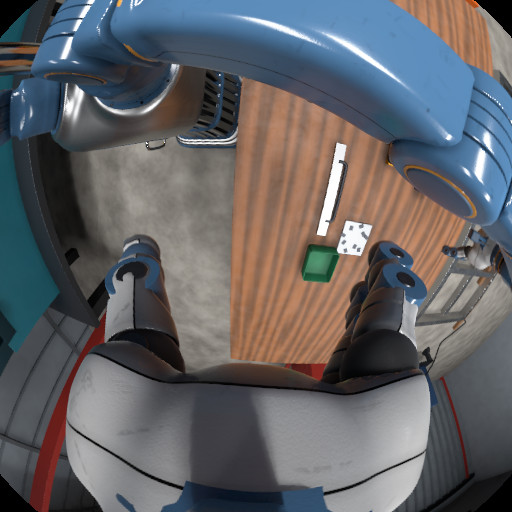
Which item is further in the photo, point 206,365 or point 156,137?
point 206,365

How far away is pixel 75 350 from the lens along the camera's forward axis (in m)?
2.321

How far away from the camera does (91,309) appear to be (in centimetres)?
115.9

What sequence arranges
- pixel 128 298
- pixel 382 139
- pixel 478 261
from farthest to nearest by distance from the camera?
pixel 478 261 > pixel 382 139 > pixel 128 298

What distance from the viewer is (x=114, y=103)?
21.2 centimetres

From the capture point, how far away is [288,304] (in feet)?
2.615

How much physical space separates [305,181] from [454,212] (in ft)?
1.503

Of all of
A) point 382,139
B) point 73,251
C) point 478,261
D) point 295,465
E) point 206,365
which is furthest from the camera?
point 206,365

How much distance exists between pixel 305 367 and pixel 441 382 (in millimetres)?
7509

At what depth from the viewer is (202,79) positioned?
0.351 metres

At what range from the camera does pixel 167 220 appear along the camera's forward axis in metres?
1.550

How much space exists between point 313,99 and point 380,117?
4.7 centimetres

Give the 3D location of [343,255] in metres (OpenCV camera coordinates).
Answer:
(0.300, -0.002, 0.652)

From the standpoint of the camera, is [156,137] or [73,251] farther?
[73,251]

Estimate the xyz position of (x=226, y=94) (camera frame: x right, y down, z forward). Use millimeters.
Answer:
(-130, -712, 689)

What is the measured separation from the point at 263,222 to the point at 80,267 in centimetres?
269.8

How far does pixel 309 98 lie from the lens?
10.1 centimetres

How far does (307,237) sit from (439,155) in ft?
1.845

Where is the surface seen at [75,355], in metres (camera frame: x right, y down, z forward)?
(-3.333, 1.837, 2.355)

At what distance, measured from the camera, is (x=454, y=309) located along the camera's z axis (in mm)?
2080

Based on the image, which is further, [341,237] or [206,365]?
[206,365]

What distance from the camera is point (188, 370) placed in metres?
3.240

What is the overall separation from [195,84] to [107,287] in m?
0.479
